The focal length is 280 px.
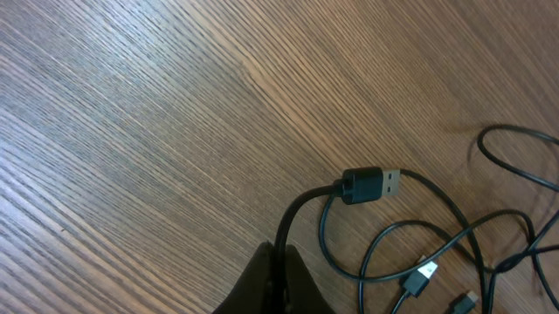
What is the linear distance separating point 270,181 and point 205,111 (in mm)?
59

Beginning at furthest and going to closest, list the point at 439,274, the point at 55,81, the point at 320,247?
the point at 439,274 → the point at 320,247 → the point at 55,81

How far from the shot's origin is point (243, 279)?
68 mm

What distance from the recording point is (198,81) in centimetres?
16.5

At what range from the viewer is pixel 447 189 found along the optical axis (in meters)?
0.211

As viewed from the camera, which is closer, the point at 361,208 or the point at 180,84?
the point at 180,84

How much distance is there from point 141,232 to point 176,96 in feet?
0.274

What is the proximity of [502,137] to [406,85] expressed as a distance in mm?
94

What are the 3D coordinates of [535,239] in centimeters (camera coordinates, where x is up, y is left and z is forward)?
(-6.8, -21.4, 23.5)

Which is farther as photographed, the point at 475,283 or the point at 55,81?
the point at 475,283

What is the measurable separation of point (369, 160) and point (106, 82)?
0.550 feet

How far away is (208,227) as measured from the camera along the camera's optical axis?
177 mm

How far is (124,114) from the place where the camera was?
159 millimetres

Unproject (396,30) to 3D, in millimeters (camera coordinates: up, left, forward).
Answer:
(85, -78, 188)

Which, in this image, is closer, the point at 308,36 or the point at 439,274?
the point at 308,36

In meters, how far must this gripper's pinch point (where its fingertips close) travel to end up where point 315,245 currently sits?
0.105

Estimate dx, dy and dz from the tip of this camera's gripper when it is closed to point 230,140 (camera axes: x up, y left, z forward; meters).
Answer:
(0.044, 0.029, 0.078)

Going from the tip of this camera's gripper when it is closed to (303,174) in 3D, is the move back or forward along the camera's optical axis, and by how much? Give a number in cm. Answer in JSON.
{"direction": "forward", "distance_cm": 9.0}

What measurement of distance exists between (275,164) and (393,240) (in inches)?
4.15

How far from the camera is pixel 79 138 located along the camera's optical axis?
0.156 m

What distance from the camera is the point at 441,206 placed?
0.695 feet

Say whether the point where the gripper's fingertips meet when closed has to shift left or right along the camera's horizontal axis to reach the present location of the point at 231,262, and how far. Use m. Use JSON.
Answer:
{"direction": "left", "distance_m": 0.030}

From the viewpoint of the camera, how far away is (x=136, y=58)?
0.515 ft

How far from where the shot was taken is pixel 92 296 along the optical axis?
0.167 m

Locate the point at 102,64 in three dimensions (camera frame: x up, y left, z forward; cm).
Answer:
(5.1, 9.7, 15.4)

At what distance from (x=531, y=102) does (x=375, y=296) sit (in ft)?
0.634

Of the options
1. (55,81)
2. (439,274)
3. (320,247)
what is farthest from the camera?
(439,274)
